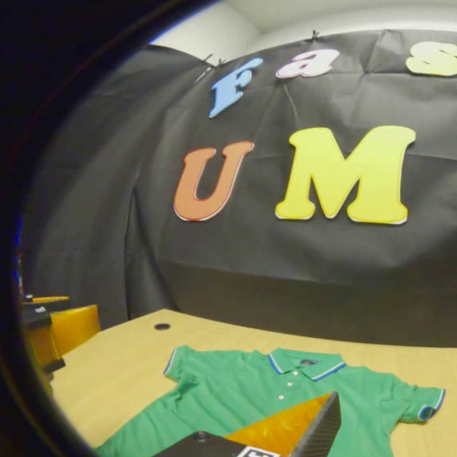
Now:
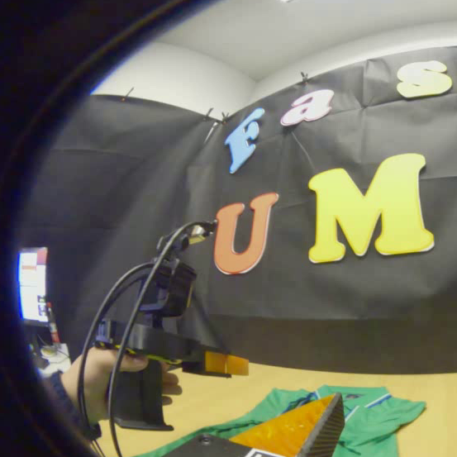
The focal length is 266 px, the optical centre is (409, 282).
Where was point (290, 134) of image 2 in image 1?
[282, 86]
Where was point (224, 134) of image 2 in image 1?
[213, 79]
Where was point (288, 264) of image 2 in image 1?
[252, 216]
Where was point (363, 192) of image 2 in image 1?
[345, 155]
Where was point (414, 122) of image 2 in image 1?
[413, 98]
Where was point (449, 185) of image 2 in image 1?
[434, 165]
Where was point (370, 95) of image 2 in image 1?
[376, 63]
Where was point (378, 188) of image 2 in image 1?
[361, 154]
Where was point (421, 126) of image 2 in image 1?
[419, 103]
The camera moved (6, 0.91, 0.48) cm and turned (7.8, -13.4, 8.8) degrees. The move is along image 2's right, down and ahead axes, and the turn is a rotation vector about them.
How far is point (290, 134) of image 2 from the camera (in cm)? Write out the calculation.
Same point in image 1: (282, 86)
Lens distortion: too large to triangulate
Depth by eye ~ 77.8 cm
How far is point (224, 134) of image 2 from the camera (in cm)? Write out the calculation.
Same point in image 1: (213, 79)
Lens distortion: too large to triangulate
Depth by eye ~ 88.3 cm
